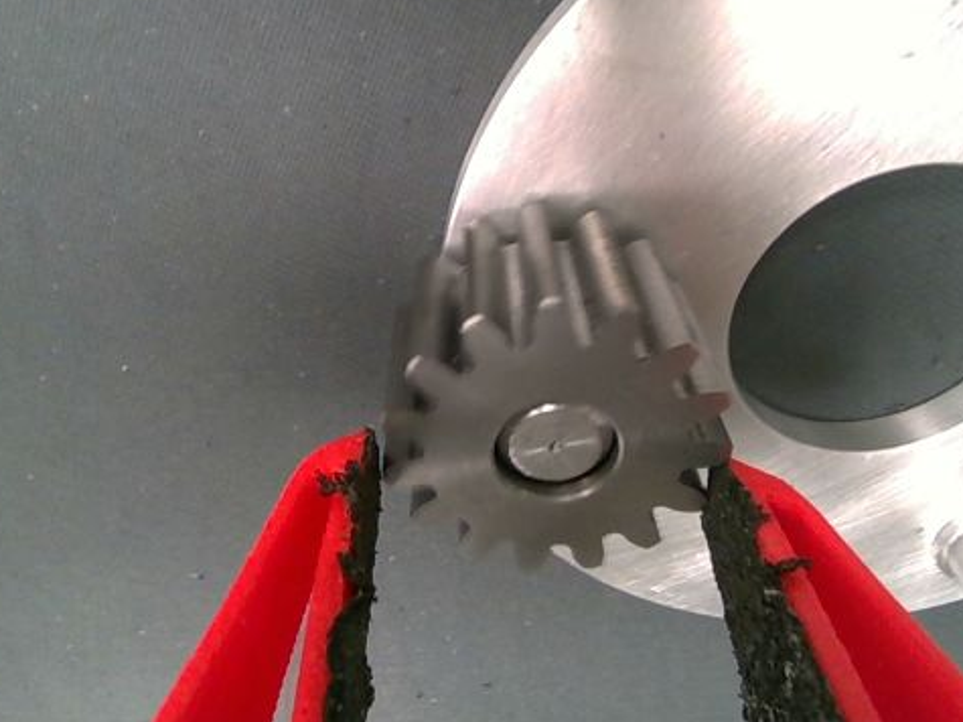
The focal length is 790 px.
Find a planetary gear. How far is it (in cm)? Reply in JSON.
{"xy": [558, 396], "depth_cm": 8.8}
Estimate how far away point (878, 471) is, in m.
0.132
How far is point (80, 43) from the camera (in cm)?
10.2
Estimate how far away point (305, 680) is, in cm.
6.6
